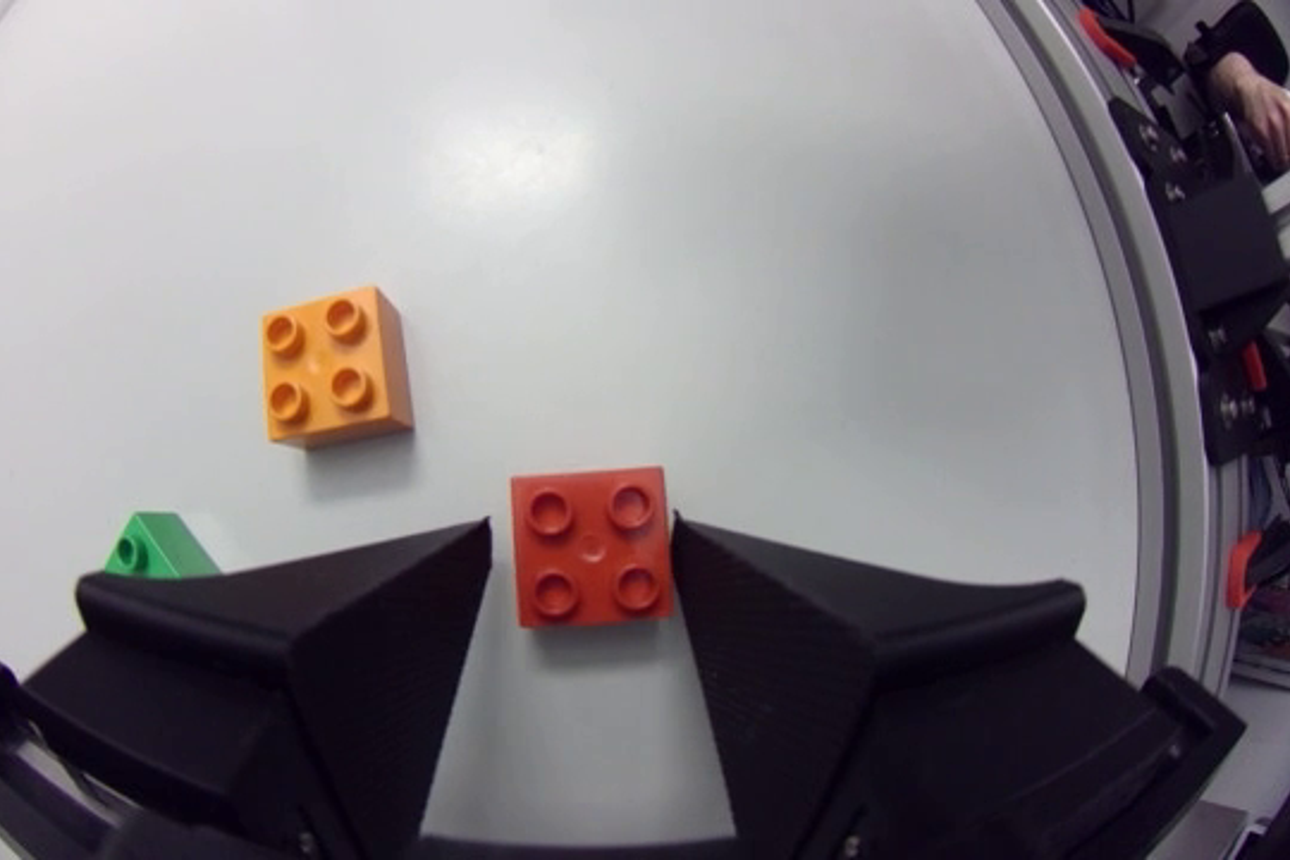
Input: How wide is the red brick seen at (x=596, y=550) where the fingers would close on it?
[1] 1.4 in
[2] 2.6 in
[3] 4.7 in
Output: [1] 1.4 in
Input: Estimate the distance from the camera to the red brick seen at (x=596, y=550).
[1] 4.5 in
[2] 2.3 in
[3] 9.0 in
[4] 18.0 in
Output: [1] 4.5 in
